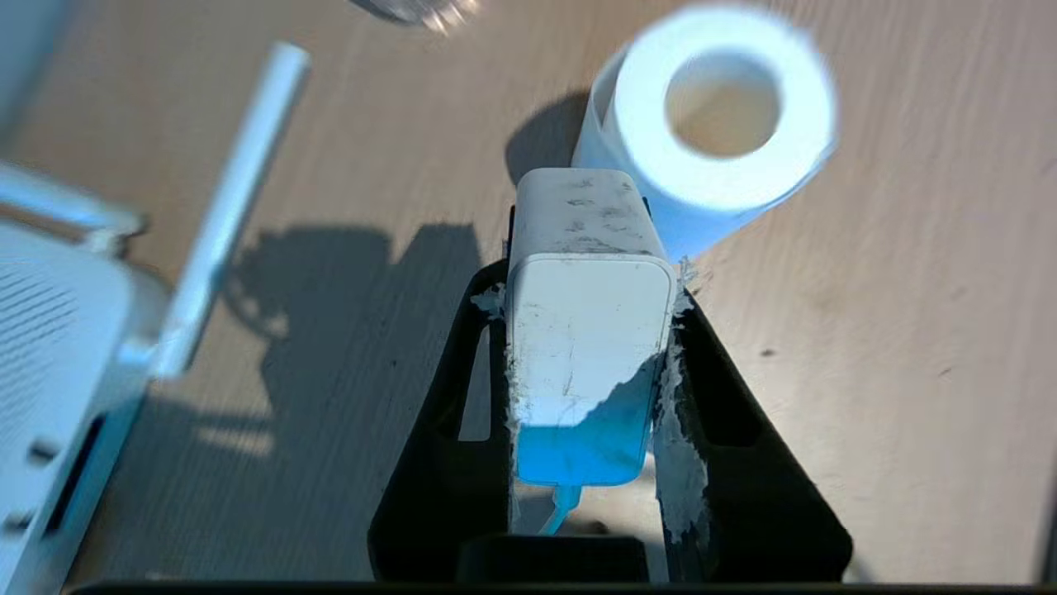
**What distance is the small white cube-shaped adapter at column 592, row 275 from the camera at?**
9.1 centimetres

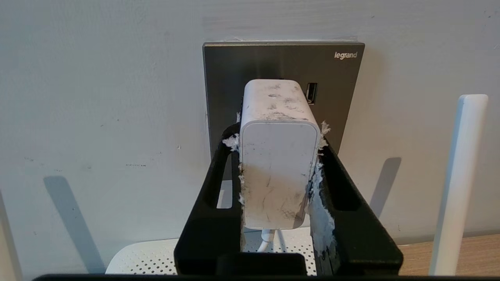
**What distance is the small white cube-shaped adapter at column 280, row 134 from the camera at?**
9.2 centimetres

